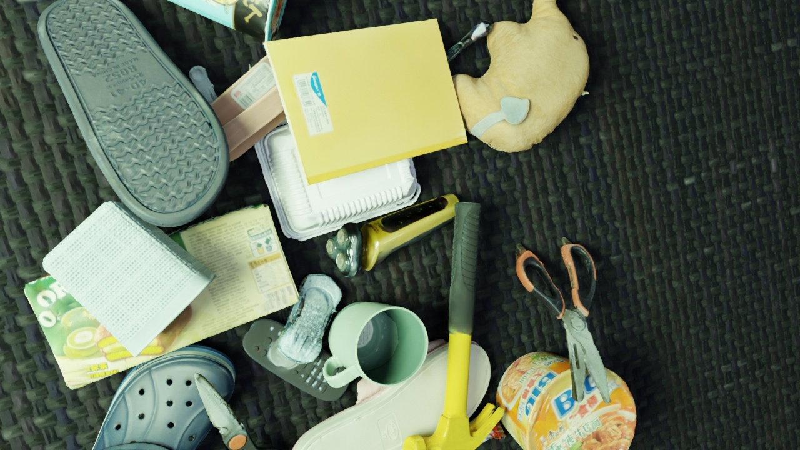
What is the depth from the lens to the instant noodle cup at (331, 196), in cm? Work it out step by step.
Edges: (273, 204), (412, 158)
Actual size across the view ~ 16.3 cm
Size in the image = sqrt((412 - 273)**2 + (204 - 158)**2) = 146 px
Focal length ~ 570 px
Distance from the camera = focal length * actual size / size in the image = 570 * 16.3 / 146 = 63.6 cm
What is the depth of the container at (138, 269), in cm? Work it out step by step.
Edges: (76, 227), (173, 321)
Actual size across the view ~ 12.2 cm
Size in the image = sqrt((173 - 76)**2 + (321 - 227)**2) = 135 px
Distance from the camera = focal length * actual size / size in the image = 570 * 12.2 / 135 = 51.5 cm
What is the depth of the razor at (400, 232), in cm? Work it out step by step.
Edges: (336, 267), (454, 194)
Actual size across the view ~ 16.2 cm
Size in the image = sqrt((454 - 336)**2 + (267 - 194)**2) = 139 px
Distance from the camera = focal length * actual size / size in the image = 570 * 16.2 / 139 = 66.4 cm
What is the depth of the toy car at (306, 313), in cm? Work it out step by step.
Edges: (328, 277), (292, 361)
Actual size across the view ~ 10.4 cm
Size in the image = sqrt((328 - 292)**2 + (361 - 277)**2) = 91 px
Distance from the camera = focal length * actual size / size in the image = 570 * 10.4 / 91 = 65.1 cm
